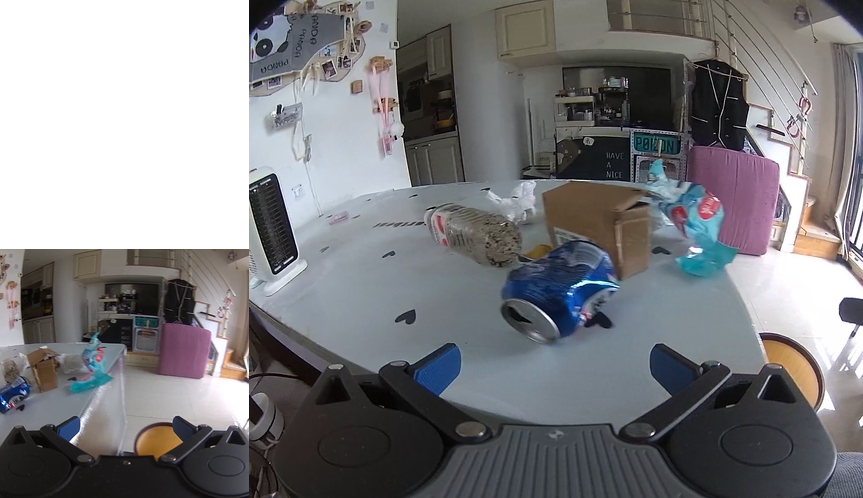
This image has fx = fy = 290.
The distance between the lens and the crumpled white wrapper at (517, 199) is 19 in.
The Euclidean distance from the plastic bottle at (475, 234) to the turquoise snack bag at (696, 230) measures 12 in.
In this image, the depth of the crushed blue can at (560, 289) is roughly 8 in.
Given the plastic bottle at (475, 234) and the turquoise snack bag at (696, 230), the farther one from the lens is the turquoise snack bag.
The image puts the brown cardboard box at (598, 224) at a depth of 12 in.
